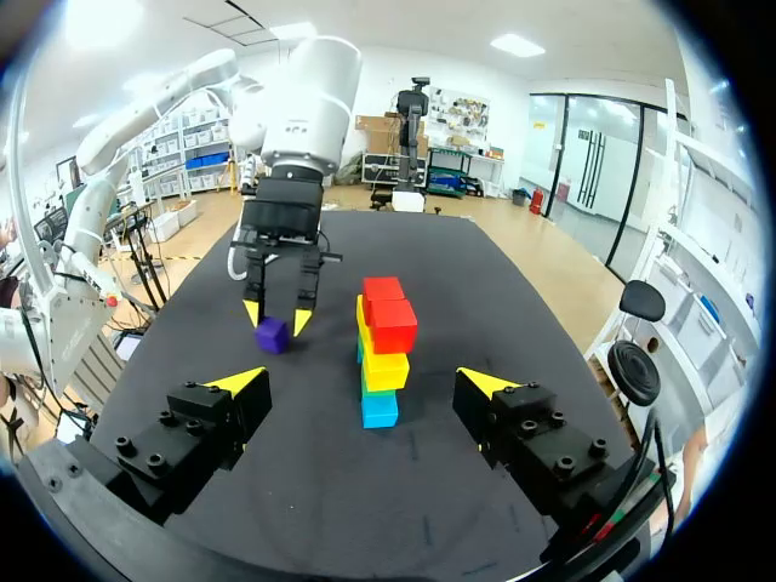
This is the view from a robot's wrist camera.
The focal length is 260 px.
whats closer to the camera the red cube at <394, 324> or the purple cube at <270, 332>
The red cube.
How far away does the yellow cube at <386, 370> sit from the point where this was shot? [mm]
182 mm.
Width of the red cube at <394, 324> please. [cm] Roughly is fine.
3 cm.
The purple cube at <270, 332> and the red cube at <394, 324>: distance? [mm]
167 mm.
